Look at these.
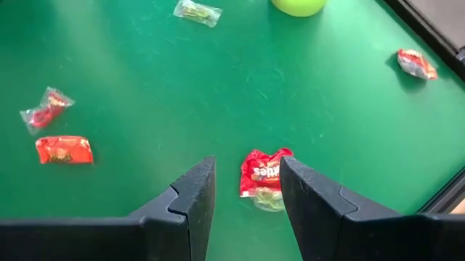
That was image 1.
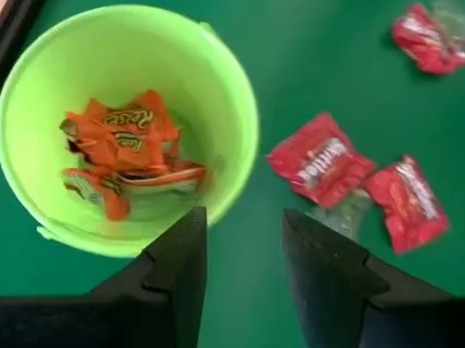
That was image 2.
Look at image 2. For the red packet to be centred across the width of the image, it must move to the left.
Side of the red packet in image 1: left.
